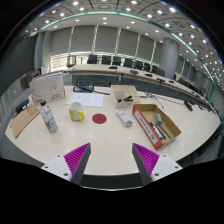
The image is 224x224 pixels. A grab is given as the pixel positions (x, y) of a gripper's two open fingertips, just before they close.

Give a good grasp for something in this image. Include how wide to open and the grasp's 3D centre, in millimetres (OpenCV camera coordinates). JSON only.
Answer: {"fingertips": [[38, 110], [49, 103]], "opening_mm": 66, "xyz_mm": [-320, -21, 313]}

